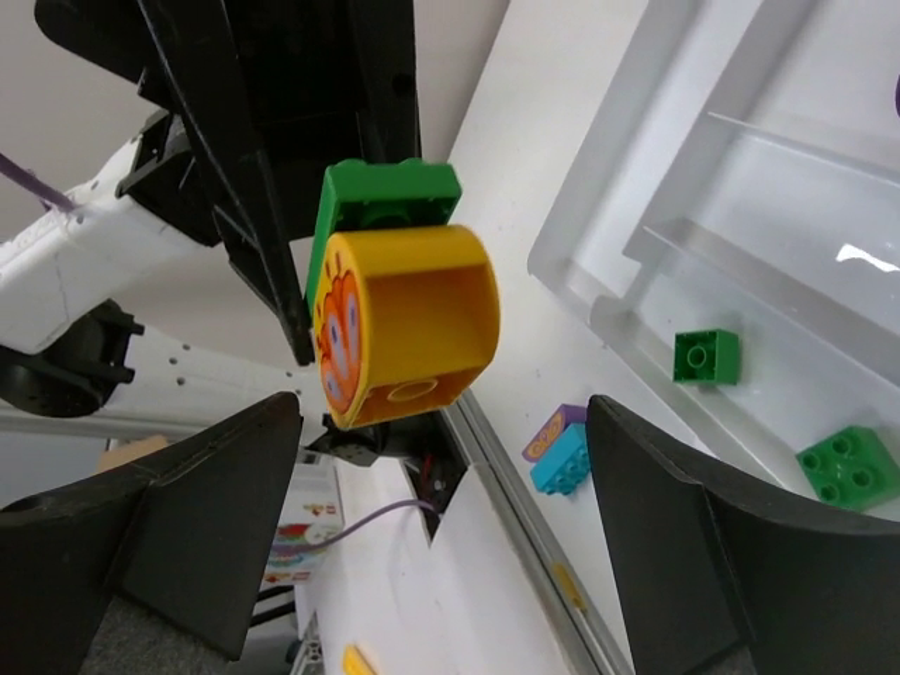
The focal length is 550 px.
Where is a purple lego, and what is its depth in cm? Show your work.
Position in the image: (567, 415)
Endpoints: (523, 455), (582, 407)
Size in pixels = sqrt((582 - 523)**2 + (455 - 407)**2) = 76 px
Actual size ~ 6.4 cm
Distance from the camera = focal length * actual size / size in pixels = 550 * 6.4 / 76 = 46.3 cm
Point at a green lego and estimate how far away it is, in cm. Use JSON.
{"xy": [851, 470], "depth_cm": 25.0}
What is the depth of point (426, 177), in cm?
13.0
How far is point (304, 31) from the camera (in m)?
0.187
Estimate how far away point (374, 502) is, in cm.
78.7
